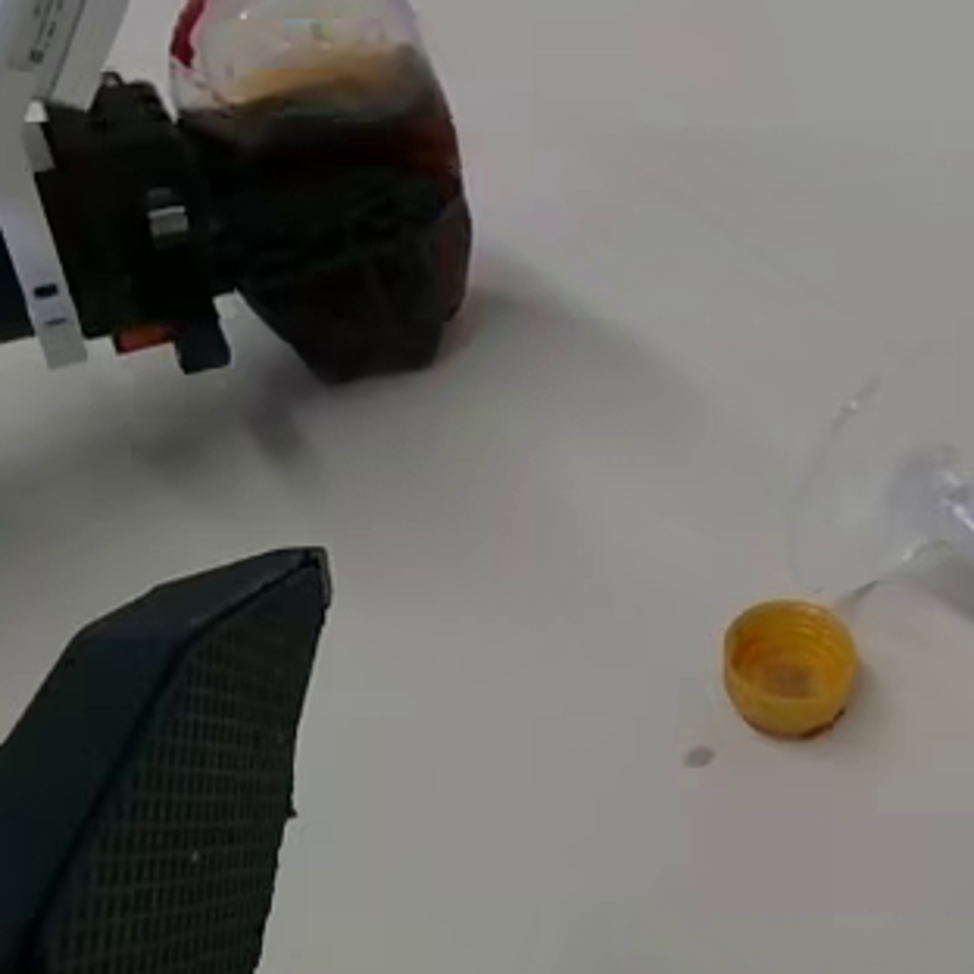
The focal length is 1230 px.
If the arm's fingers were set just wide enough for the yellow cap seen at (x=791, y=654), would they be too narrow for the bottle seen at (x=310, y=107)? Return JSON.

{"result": "yes"}

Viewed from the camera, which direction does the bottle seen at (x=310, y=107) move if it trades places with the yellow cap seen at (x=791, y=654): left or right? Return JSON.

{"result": "right"}

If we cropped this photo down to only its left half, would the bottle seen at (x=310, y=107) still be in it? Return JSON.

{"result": "yes"}

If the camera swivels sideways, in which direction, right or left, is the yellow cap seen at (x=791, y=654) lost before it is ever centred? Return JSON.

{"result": "left"}

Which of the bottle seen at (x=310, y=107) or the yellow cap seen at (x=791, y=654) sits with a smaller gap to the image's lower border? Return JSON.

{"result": "the yellow cap"}

